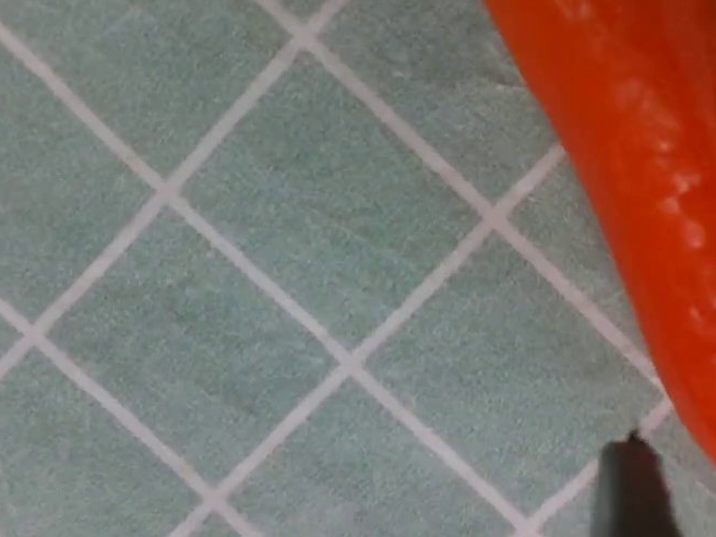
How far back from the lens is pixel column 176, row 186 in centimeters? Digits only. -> 20.2
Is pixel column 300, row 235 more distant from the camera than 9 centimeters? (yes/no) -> Yes.
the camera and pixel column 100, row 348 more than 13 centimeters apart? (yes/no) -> Yes.
